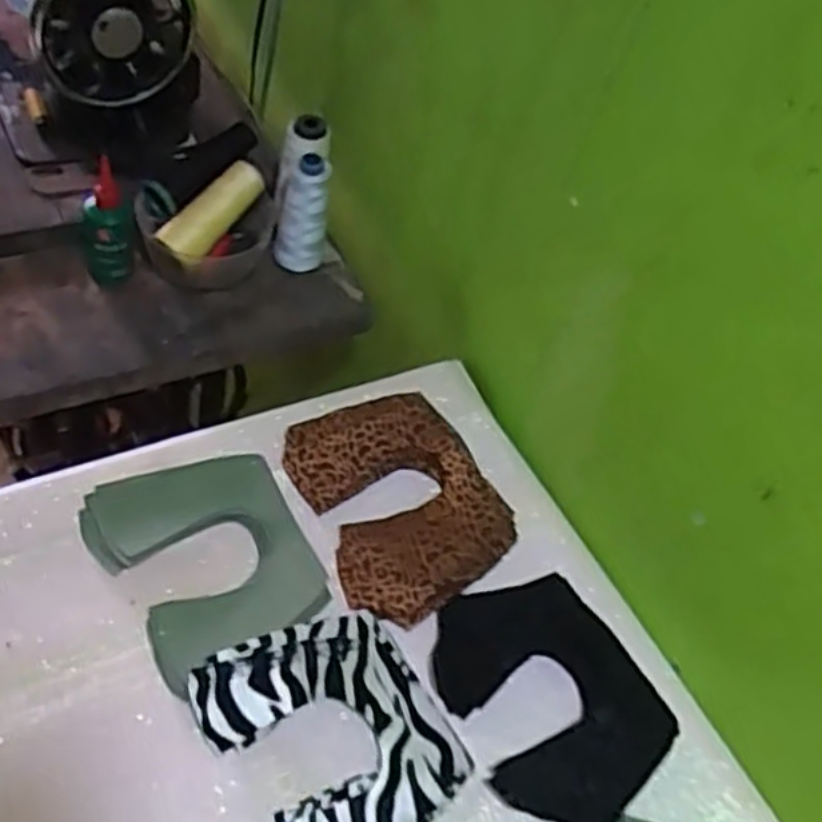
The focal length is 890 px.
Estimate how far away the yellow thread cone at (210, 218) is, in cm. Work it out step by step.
Opposite edges: (171, 253), (262, 174)
Real span ~ 10.8 cm
Span in pixels = sqrt((262 - 171)**2 + (253 - 174)**2) = 121 px
Depth = focal length * real span / span in pixels = 890 * 10.8 / 121 = 79.4 cm
